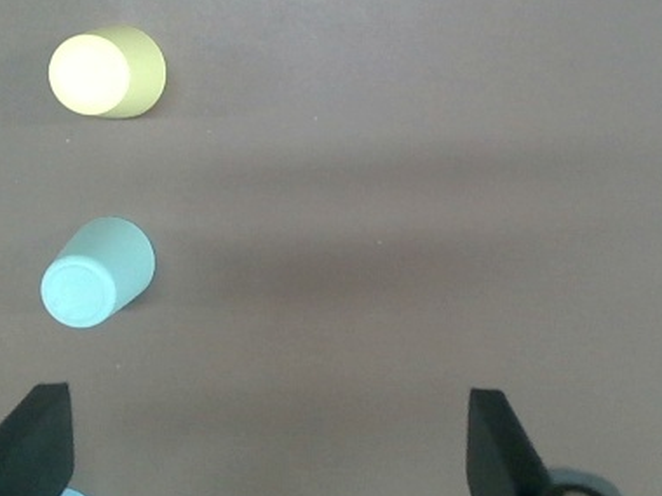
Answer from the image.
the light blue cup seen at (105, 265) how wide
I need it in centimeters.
about 6.5 centimeters

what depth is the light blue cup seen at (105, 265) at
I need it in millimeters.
about 499 millimeters

